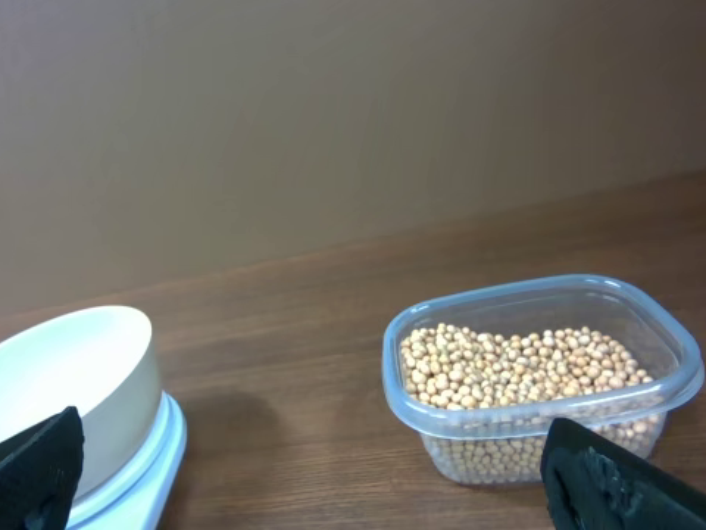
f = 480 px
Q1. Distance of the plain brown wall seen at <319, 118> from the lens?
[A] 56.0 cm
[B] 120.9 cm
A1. A

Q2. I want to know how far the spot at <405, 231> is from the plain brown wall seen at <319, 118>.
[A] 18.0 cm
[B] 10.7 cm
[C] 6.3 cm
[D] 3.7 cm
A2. A

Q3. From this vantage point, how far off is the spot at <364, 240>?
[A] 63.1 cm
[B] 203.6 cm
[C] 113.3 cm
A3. A

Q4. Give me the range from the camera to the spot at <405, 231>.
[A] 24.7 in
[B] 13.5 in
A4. A

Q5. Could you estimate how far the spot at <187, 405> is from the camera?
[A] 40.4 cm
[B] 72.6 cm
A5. A

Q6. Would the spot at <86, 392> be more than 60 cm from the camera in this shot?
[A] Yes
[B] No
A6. B

